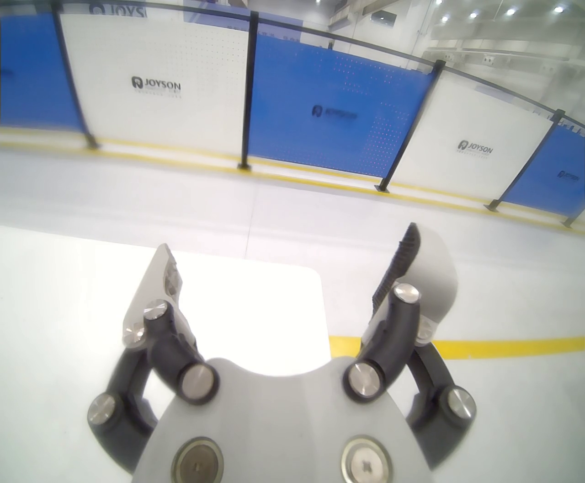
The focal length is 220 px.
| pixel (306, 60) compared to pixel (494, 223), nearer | pixel (306, 60) |
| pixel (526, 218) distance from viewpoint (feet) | 7 |
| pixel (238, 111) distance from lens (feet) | 6 |
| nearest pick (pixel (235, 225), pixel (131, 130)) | pixel (235, 225) |
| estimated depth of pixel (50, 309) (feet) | 1 |
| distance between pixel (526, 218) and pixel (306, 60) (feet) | 9 |
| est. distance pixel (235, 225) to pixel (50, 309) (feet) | 4 |
